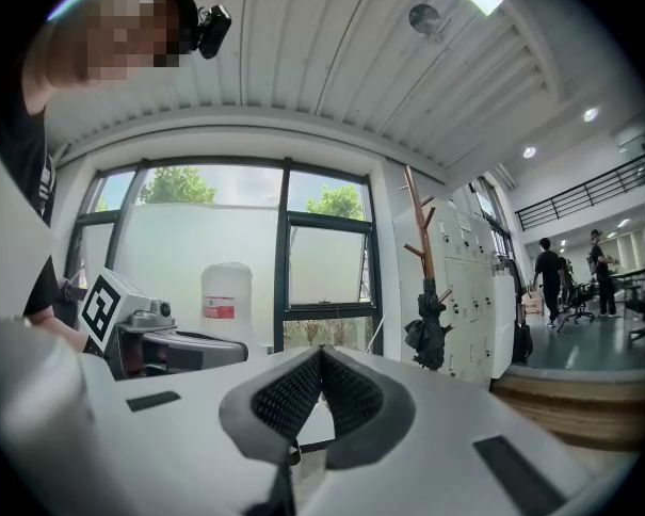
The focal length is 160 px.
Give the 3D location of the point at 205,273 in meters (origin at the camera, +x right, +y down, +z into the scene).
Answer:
(-0.578, 0.071, 0.691)

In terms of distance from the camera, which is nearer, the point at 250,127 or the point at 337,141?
the point at 250,127

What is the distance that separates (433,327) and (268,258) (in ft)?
3.91

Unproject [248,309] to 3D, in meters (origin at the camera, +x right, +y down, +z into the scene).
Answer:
(-0.371, 0.258, 0.746)

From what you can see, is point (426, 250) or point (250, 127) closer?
point (426, 250)

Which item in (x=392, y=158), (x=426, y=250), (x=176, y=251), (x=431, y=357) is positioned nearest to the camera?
(x=431, y=357)

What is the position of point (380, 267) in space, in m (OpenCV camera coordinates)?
(0.554, 0.085, 1.494)

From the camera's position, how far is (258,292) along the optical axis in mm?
1196

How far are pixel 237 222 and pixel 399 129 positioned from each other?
1.92 metres

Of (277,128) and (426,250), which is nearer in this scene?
(426,250)

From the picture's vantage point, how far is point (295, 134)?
4.247ft

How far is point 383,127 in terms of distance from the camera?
141.0cm

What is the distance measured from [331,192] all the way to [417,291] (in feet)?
4.14

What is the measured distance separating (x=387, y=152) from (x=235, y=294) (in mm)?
1951

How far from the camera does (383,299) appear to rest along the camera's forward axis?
4.611 feet

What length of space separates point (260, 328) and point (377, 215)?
1.50 metres

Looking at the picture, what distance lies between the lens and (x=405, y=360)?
1034 millimetres

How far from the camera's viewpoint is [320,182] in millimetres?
1635

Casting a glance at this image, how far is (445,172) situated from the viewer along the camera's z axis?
1.83 meters

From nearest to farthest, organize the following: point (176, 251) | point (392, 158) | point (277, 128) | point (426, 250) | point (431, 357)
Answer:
1. point (431, 357)
2. point (426, 250)
3. point (176, 251)
4. point (277, 128)
5. point (392, 158)

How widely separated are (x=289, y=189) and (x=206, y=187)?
2.643 ft

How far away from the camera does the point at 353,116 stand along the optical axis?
1.32 meters

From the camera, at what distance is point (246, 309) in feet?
2.38
